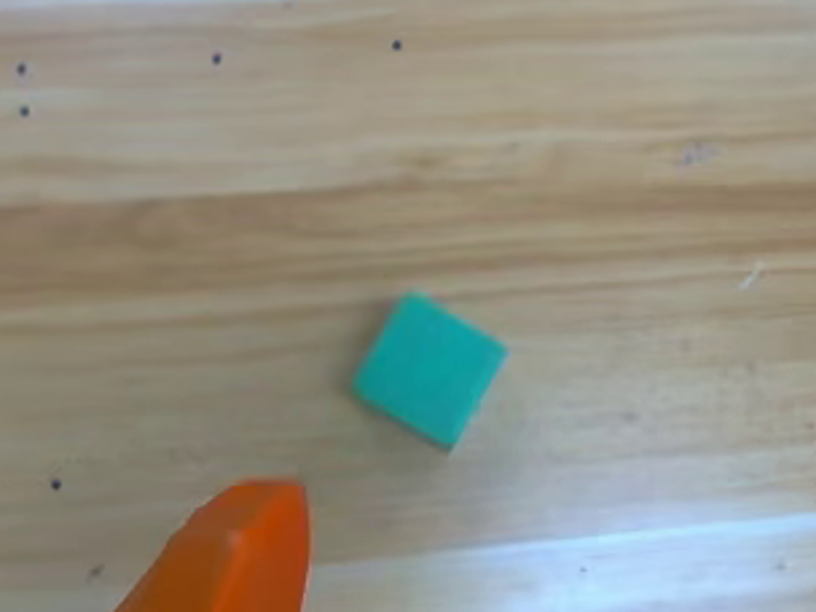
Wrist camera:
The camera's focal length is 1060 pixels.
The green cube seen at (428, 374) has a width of 4 cm.
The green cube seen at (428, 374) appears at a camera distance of 36 cm.
